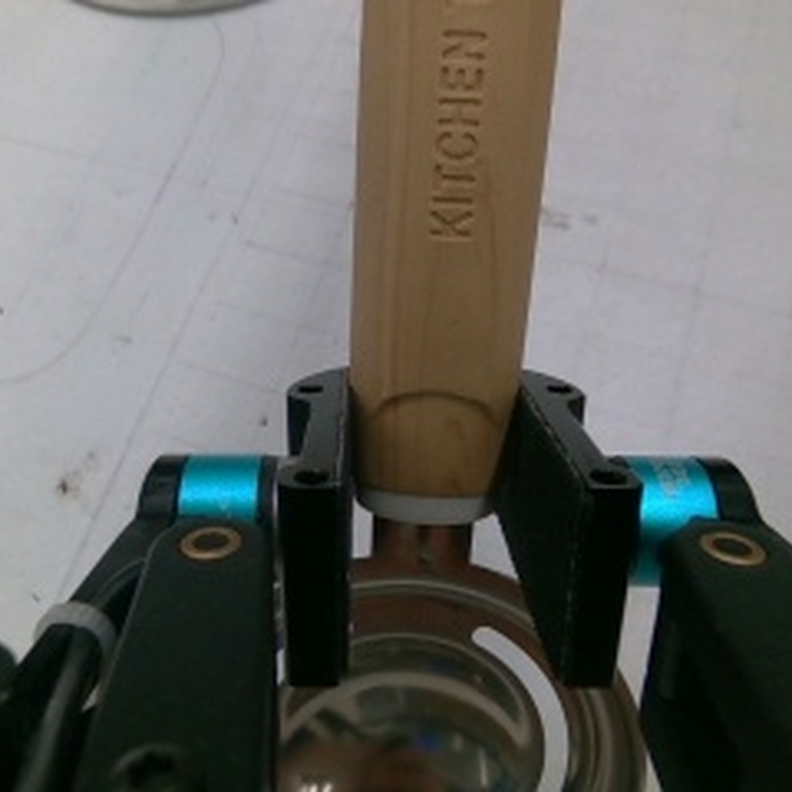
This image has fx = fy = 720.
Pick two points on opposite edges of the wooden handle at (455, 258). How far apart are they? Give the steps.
Physical size ≈ 2.3 cm
Edges: (354, 252), (529, 264)
Size in pixels = √((529 − 354)² + (264 − 252)²) = 175 px
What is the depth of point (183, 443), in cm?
18.0
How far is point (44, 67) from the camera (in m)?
0.232
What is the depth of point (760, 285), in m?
0.183
